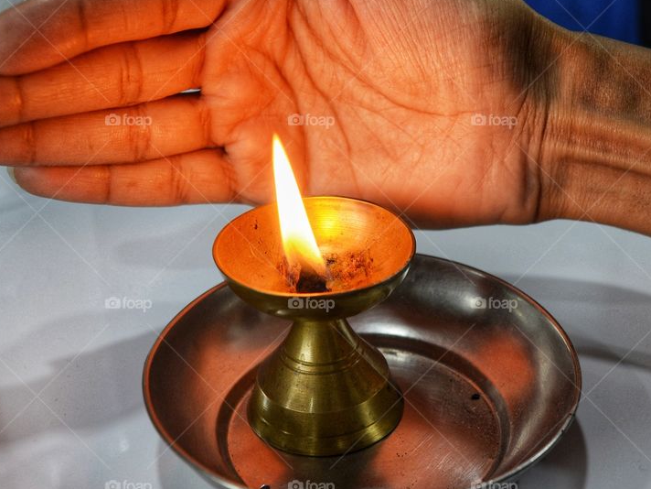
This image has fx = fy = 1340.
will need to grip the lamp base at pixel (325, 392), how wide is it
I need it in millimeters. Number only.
37
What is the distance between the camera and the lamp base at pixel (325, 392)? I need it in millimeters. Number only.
348
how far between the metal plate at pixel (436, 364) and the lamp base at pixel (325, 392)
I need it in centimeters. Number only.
4.6
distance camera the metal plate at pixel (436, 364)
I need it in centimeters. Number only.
38.0
